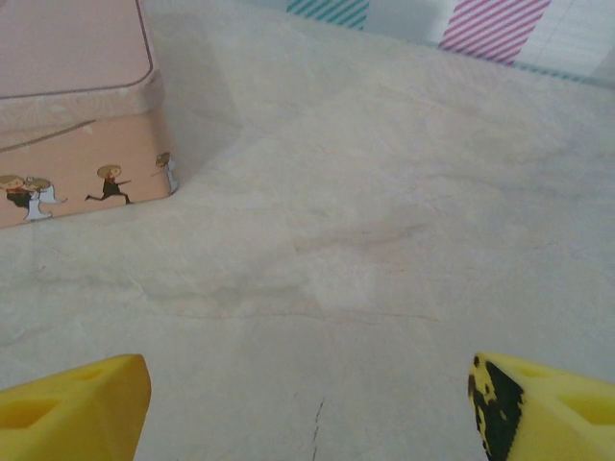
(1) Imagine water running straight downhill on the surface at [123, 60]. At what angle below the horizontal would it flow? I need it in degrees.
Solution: 1
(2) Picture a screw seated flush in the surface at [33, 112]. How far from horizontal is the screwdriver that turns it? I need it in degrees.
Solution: 2
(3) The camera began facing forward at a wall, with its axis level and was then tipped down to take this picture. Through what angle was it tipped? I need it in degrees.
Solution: 55
